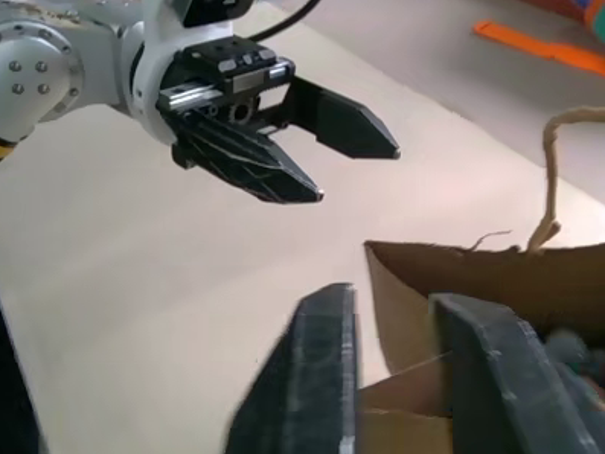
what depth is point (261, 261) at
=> Approximately 41.9 cm.
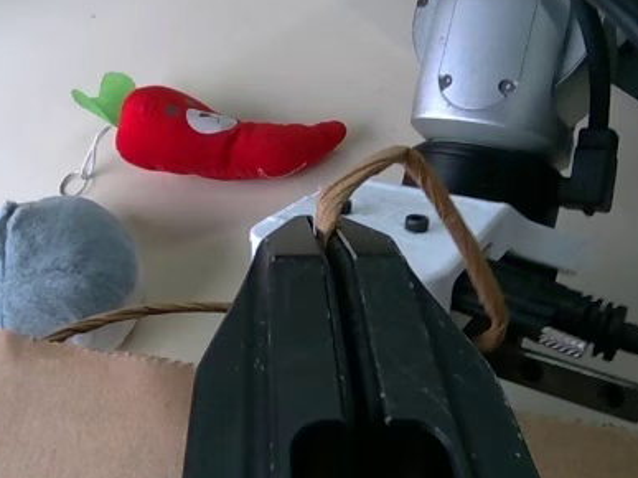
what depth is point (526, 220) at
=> Approximately 16.8 cm.
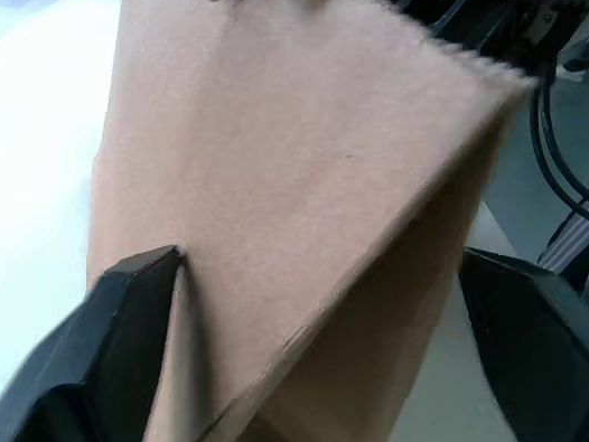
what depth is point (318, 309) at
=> Approximately 6.7 cm.
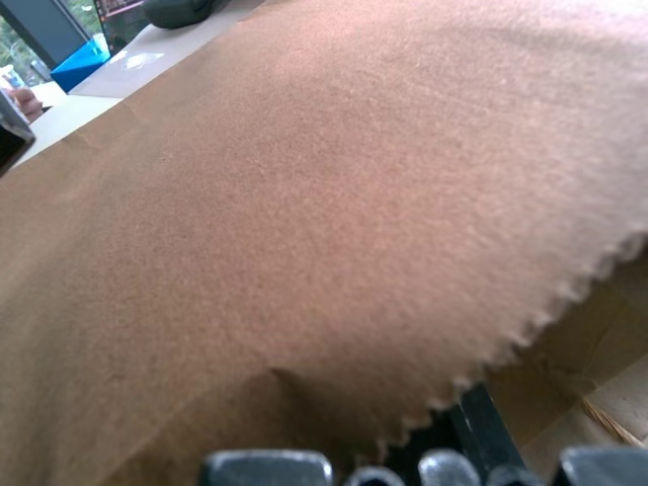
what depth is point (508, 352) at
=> Approximately 6.6 cm.
